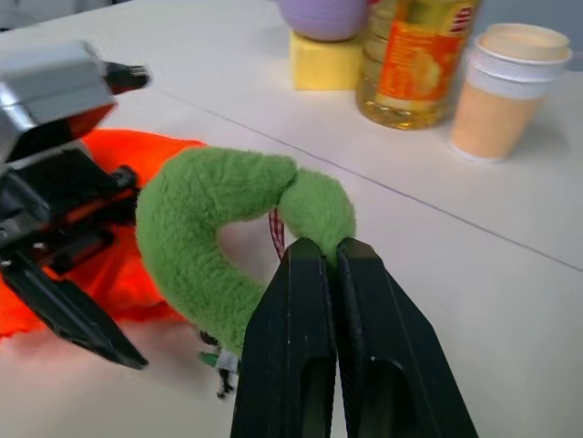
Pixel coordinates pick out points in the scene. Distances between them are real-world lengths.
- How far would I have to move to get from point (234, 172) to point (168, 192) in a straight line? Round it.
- 0.02 m
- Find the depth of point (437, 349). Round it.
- 0.06 m
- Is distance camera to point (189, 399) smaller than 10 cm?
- nope
